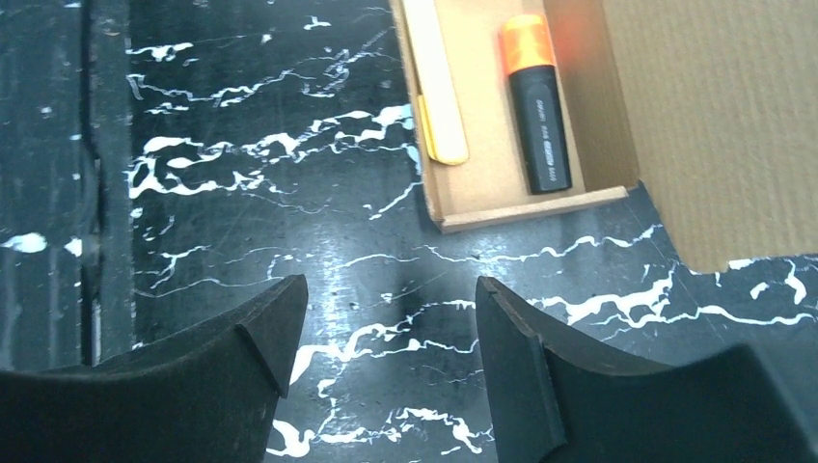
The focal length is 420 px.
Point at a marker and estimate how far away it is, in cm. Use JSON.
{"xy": [527, 47], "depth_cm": 24.2}
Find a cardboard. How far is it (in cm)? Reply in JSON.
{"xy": [689, 86], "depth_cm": 17.3}
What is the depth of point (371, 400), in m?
0.246
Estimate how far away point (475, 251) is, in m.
0.250
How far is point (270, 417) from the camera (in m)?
0.112
